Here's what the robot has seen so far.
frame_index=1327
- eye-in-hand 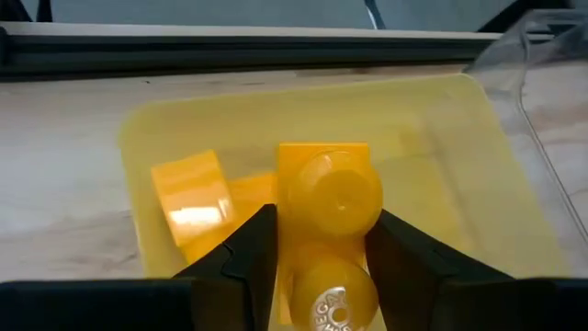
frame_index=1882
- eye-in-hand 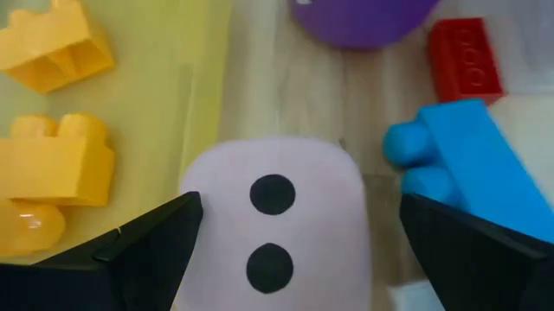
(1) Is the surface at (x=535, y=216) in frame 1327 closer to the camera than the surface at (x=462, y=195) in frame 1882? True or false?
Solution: false
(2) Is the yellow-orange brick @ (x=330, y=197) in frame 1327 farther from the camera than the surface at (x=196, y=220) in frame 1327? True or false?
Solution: false
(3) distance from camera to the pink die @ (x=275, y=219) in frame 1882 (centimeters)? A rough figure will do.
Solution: 10
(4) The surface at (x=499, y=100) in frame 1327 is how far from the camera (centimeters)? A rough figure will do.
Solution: 35
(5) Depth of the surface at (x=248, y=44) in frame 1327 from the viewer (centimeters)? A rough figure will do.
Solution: 23
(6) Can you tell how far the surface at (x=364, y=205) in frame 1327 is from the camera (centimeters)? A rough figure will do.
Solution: 8
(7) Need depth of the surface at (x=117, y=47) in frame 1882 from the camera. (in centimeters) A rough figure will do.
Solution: 23
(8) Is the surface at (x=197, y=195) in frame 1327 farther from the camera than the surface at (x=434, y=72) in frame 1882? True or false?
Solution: false
